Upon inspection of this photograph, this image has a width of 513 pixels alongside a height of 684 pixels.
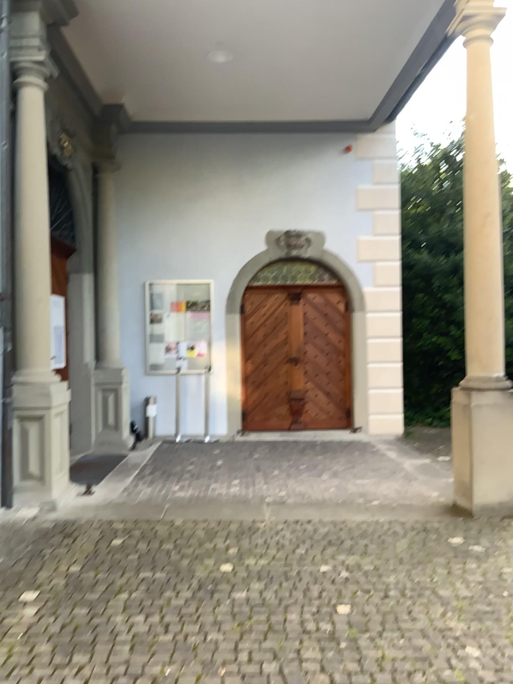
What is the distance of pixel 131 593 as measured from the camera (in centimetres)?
317

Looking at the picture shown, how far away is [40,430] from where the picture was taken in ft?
15.1

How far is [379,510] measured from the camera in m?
4.78

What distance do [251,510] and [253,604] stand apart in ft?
5.64

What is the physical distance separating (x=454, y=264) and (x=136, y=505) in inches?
130

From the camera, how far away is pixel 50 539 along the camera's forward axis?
4.00 meters

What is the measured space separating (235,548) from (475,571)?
156 centimetres

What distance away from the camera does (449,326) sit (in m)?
4.74

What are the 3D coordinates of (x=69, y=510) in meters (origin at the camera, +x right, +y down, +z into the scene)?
(-1.48, 1.40, 4.55)

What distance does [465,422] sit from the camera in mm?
4168

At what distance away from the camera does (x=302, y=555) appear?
380 centimetres

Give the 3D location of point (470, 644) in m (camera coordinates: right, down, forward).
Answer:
(1.01, 1.45, 2.68)

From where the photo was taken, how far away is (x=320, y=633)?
2.75 metres

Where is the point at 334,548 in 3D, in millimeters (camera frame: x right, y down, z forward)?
(545, 1478, 3961)

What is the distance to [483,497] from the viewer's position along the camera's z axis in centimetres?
423

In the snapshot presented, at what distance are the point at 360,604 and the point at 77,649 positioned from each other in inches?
57.5
